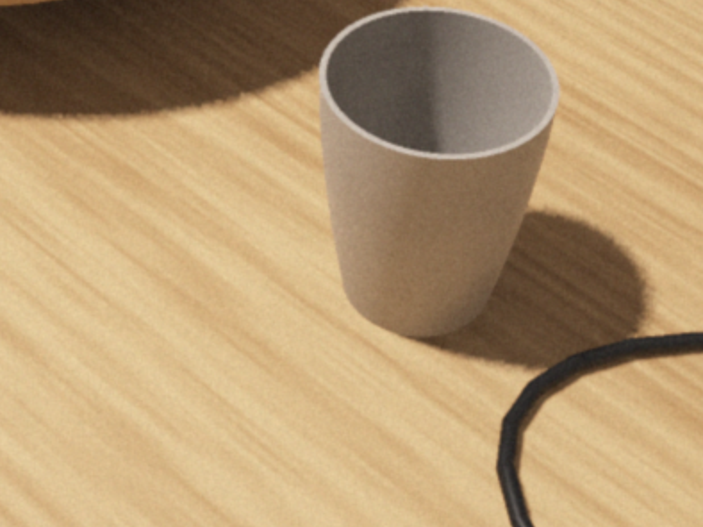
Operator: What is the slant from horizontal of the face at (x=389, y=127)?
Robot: 83 deg
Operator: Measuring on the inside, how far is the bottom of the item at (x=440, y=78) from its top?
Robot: 8.3 cm
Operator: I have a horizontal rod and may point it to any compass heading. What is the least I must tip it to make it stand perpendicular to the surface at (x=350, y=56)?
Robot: 3 deg
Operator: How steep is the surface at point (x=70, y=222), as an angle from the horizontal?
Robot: 0 deg
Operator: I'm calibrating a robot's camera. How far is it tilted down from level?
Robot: 46 deg
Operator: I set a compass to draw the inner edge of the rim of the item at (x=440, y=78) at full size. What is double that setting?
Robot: 6.7 cm
